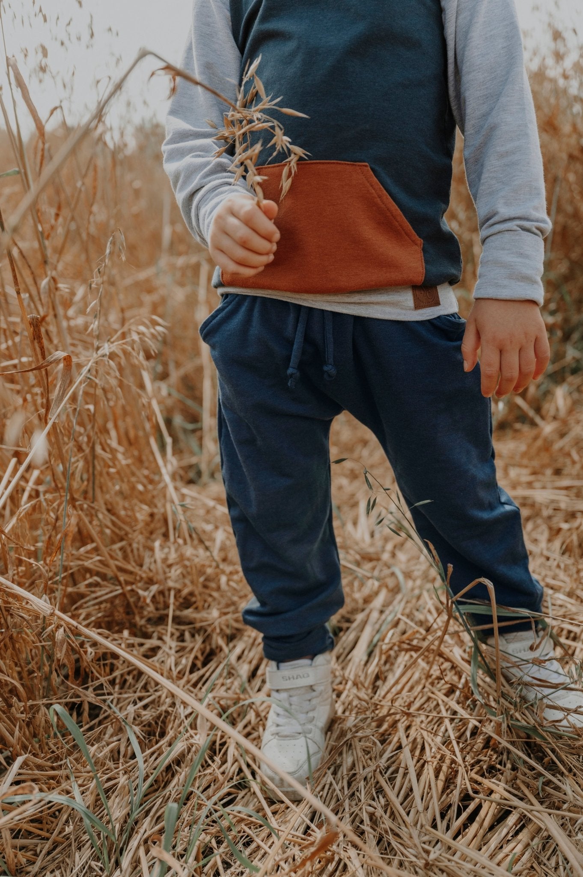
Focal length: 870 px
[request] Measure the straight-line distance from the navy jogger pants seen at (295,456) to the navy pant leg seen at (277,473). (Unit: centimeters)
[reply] Somewhere around 2.7 cm.
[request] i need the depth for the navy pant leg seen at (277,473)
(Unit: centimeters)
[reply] I'd estimate 93.4 cm.
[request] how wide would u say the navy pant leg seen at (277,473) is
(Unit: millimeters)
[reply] I'd estimate 112 mm.
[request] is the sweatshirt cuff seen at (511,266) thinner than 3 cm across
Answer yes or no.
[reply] No
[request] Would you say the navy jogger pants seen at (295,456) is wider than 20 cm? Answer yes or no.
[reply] Yes
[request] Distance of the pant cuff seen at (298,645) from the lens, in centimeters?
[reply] Maybe 100.7 cm.
